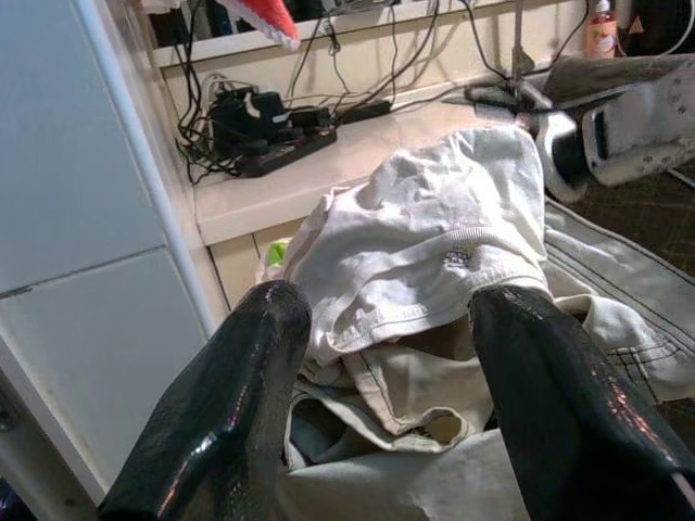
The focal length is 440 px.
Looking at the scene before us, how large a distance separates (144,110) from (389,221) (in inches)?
9.13

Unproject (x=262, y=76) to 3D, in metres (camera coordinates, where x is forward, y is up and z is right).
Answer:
(1.035, 0.448, -0.211)

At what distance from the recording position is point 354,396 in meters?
0.28

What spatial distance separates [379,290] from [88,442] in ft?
0.91

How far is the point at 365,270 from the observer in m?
0.29

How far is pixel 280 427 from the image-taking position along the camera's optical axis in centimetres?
7.9

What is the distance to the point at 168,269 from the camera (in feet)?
1.10

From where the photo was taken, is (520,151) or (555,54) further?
(555,54)

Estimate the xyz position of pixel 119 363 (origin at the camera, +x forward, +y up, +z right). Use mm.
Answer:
(346, -77, -183)

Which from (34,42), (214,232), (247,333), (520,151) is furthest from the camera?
(214,232)

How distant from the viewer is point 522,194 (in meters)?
0.31

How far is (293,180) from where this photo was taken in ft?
2.31

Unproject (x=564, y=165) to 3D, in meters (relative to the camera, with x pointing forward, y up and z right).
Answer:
(0.352, 0.081, 0.172)

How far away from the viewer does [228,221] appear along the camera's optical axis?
23.90 inches

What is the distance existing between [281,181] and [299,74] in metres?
0.48

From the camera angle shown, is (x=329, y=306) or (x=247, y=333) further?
(x=329, y=306)

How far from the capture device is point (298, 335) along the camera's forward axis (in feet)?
0.31

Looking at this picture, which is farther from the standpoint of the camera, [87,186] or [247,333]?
[87,186]

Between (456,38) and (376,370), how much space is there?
109.7 cm

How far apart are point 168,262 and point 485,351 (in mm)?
291

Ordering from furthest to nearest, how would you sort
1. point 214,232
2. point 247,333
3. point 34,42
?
point 214,232
point 34,42
point 247,333

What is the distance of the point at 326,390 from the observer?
0.938 ft

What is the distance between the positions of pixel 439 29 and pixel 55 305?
1.09 m
